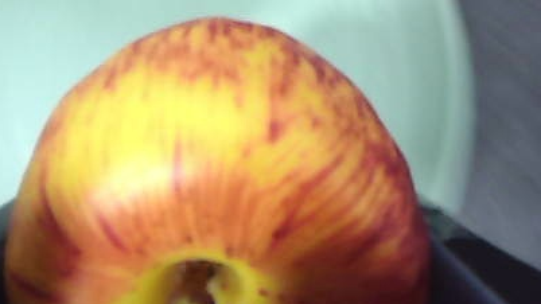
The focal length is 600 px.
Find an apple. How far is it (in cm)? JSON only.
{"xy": [217, 197], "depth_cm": 7.7}
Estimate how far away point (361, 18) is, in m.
0.205
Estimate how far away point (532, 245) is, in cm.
20.2
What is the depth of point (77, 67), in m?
0.223
